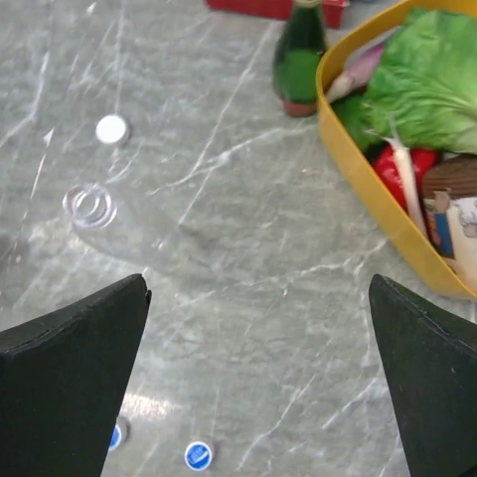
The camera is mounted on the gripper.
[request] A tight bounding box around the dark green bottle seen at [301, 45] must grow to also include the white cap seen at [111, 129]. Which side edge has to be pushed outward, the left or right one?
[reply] left
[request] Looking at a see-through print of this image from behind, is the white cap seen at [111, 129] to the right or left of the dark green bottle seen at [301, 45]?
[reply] right
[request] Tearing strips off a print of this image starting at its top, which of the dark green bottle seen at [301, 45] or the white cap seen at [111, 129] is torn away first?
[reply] the dark green bottle
